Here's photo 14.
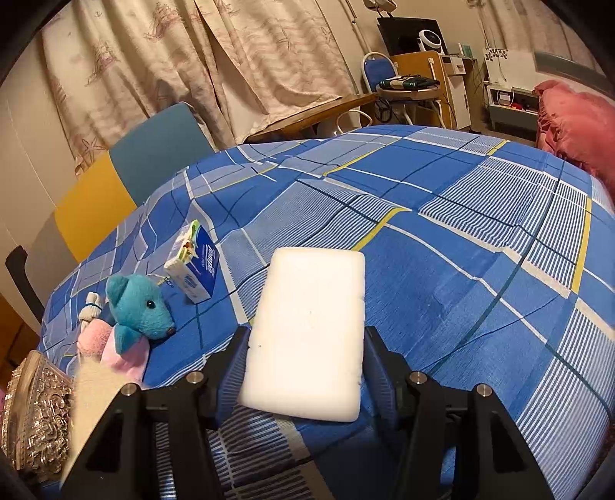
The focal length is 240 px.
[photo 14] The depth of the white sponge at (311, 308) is 12.0 centimetres.
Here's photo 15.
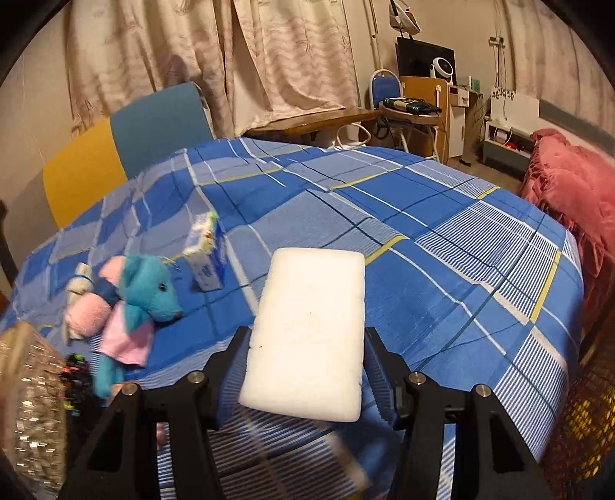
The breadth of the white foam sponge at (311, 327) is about 5.7 centimetres.
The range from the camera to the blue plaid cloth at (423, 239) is 23.1 centimetres.
